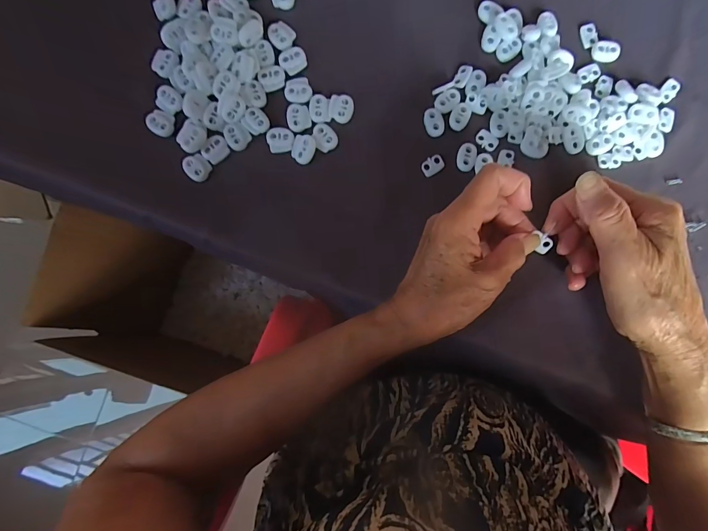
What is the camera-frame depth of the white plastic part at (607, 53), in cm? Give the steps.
Edges: (591, 51), (620, 51)
Actual size across the view ≈ 2.5 cm
Apparent size = 620 - 591 = 29 px
Focal length ≈ 360 px
Depth = focal length × actual size / apparent size = 360 × 2.5 / 29 = 31.0 cm
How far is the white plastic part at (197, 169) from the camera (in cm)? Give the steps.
Edges: (184, 157), (206, 179)
Actual size across the view ≈ 2.5 cm
Apparent size = √((206 - 184)² + (179 - 157)²) = 31 px
Depth = focal length × actual size / apparent size = 360 × 2.5 / 31 = 29.0 cm
